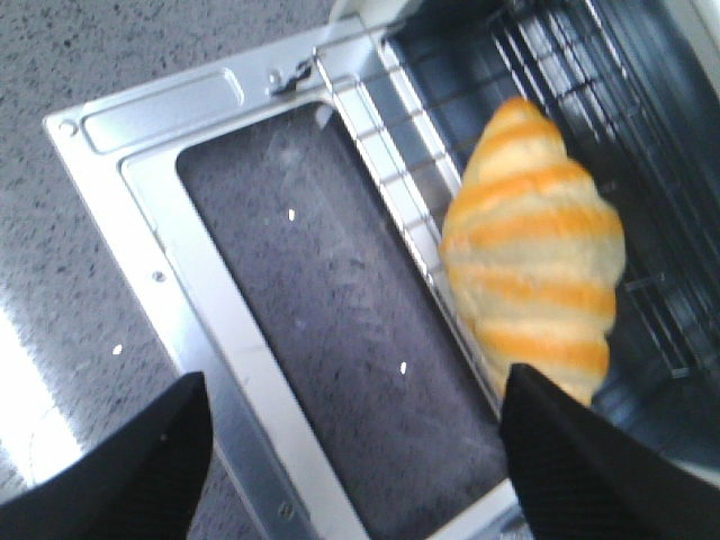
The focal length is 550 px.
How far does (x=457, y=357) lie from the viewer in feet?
1.083

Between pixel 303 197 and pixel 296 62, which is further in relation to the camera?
pixel 303 197

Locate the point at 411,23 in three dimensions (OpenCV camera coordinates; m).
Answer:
(0.024, -0.122, 0.288)

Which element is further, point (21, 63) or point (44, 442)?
point (21, 63)

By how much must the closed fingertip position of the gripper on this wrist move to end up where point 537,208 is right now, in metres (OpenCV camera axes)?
(0.068, -0.051, 0.102)

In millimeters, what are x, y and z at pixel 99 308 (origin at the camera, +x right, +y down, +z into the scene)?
(-126, 24, 265)

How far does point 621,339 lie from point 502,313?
0.151 meters

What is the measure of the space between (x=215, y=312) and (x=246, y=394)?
0.129ft

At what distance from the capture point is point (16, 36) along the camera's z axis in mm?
272

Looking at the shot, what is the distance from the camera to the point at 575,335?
0.219 m

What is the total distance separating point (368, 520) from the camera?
0.294 m

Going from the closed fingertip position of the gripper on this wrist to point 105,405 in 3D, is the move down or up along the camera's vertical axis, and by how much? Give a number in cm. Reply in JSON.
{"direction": "down", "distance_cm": 3.7}

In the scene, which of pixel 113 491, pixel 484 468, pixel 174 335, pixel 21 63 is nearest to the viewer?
pixel 113 491

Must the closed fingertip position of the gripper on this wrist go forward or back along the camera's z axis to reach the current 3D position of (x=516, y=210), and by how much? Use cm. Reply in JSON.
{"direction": "forward", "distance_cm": 10.4}

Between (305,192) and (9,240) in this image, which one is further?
(305,192)

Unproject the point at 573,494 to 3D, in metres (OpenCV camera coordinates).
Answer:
(0.031, 0.036, 0.084)

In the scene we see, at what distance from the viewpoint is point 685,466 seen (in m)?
0.267

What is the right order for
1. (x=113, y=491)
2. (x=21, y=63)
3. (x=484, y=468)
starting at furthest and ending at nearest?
(x=484, y=468) → (x=21, y=63) → (x=113, y=491)

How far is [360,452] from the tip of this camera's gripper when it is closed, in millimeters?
196

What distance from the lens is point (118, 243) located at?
23.8cm

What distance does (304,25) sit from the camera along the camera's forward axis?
33.2 cm

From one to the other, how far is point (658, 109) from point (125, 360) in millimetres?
311

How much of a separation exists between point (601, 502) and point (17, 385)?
25.5cm

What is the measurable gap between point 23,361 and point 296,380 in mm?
126

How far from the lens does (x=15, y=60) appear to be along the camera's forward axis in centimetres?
27.0

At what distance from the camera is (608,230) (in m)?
0.225
